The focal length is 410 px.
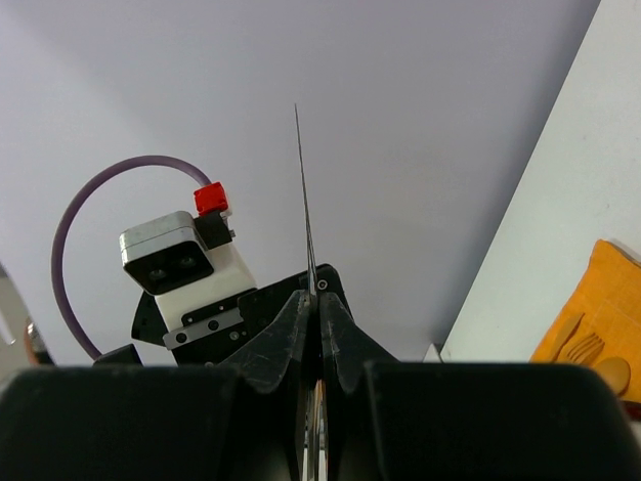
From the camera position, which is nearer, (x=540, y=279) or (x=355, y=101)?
(x=540, y=279)

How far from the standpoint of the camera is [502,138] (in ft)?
2.111

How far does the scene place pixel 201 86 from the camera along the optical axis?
61.3 centimetres

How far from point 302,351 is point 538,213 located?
591mm

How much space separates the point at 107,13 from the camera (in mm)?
569

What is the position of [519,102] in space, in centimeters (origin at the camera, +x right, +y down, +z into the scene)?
(30.7, -21.2, 62.0)

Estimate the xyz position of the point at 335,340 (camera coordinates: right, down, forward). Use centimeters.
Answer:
(0.3, 2.3, 9.2)

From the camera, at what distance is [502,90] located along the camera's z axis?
2.009ft

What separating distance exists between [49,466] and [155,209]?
0.710 m

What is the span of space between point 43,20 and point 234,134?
31.3 cm

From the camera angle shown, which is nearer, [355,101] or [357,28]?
[357,28]

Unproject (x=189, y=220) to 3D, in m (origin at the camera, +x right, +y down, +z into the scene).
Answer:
(-0.073, -0.011, 0.226)

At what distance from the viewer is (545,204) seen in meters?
0.567

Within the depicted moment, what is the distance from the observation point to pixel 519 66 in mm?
597

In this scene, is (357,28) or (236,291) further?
(357,28)

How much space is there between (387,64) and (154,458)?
644 millimetres

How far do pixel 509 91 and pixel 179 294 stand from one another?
58.5 centimetres

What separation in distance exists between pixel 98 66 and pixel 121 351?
548 mm

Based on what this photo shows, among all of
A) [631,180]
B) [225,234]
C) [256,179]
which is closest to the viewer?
[225,234]

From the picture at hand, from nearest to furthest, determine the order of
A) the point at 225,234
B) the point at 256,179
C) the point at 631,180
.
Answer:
the point at 225,234 → the point at 631,180 → the point at 256,179

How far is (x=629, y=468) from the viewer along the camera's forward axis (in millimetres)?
30

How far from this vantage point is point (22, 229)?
0.724 meters

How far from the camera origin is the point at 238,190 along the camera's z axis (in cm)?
68.6
